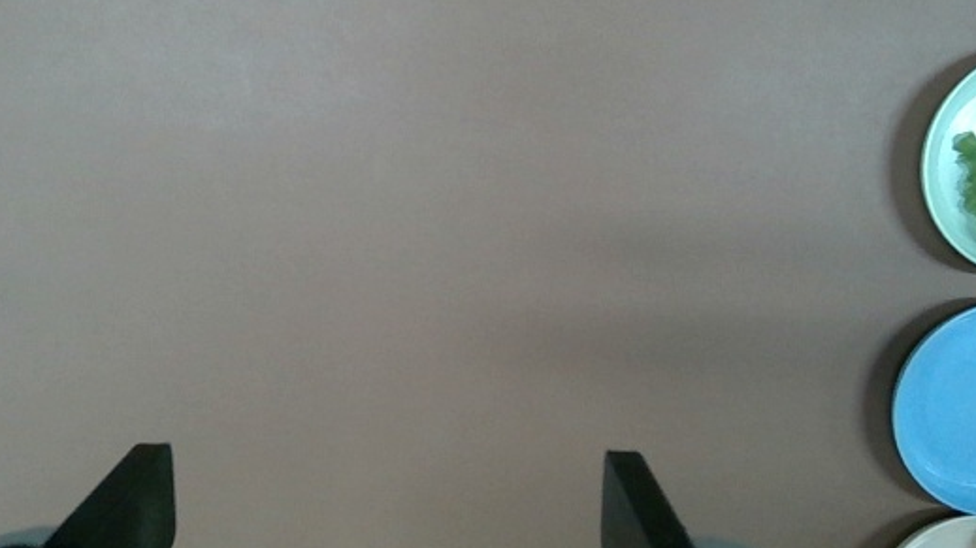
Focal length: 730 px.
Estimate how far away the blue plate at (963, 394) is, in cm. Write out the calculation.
Real size ≈ 17.7 cm
Opposite edges: (962, 313), (962, 511)
Size in pixels = 511 - 313 = 198 px
Distance = focal length · real size / size in pixels = 730 · 17.7 / 198 = 65.3 cm
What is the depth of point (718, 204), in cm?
63.9
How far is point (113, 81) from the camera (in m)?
0.63
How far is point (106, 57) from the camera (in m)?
0.63
